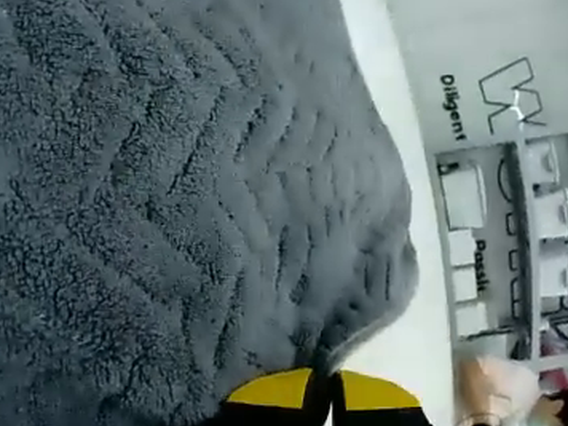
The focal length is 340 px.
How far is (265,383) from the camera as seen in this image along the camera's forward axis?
9.0cm

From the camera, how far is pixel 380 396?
0.284ft

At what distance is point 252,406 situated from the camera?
8.0 centimetres

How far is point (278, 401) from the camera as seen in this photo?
0.08 m

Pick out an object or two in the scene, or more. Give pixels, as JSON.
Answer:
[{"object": "towel", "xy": [120, 123]}]

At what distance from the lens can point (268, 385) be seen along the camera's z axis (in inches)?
3.53
